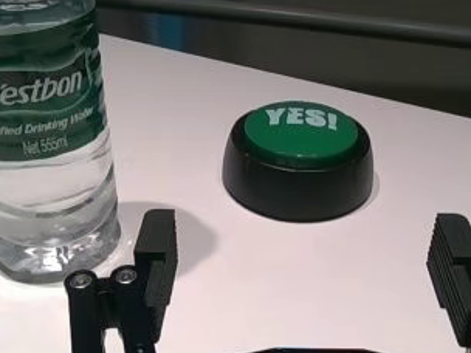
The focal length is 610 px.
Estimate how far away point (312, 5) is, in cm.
91.8
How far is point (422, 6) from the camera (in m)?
0.86
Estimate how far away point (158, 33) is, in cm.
103.0
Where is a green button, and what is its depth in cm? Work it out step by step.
Pixel: (296, 132)
Edge pixels: (245, 133), (357, 133)
Size in pixels = 357 - 245 = 112 px
True size ≈ 6.2 cm
Depth = focal length · true size / size in pixels = 610 · 6.2 / 112 = 33.8 cm
